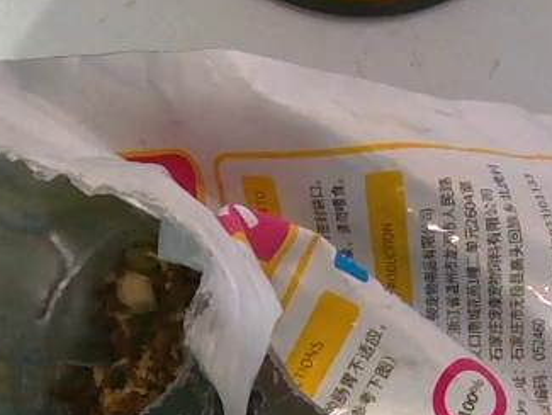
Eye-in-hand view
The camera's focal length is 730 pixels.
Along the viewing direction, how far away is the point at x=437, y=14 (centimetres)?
Approx. 36.8 centimetres.
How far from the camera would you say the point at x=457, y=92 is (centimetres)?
Approx. 36.4 centimetres.
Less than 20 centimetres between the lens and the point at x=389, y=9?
No.
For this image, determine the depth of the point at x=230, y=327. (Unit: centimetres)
Approx. 11.2 centimetres.
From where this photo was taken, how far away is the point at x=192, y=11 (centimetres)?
Approx. 35.0 centimetres.
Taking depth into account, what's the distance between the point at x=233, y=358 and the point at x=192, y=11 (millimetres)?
Approx. 267 millimetres.
